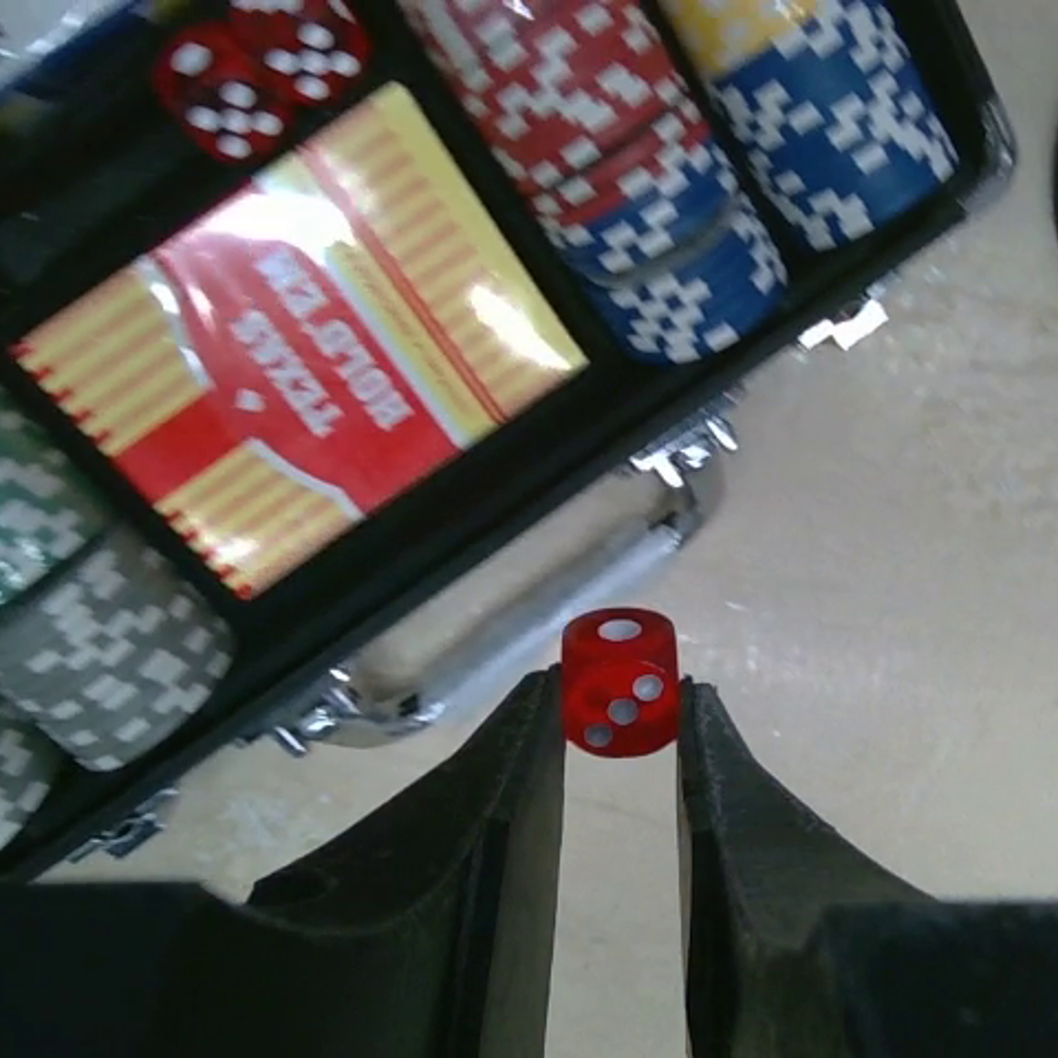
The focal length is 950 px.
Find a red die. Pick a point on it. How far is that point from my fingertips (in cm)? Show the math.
Where the fingertips would meet: pixel (620, 693), depth: about 14.8 cm
Red die: pixel (620, 673), depth: about 13.7 cm
Ahead = object depth - fingertip depth = 13.7 - 14.8 = -1.1 cm
Right of the fingertips: about 0.1 cm
Down from the fingertips: about -0.5 cm
Straight-line distance = sqrt(ahead^2 + right^2 + down^2) = sqrt((-1.1)^2 + 0.1^2 + (-0.5)^2) = 1.2 cm
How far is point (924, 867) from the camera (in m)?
0.305
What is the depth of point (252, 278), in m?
0.185
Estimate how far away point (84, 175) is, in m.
0.181
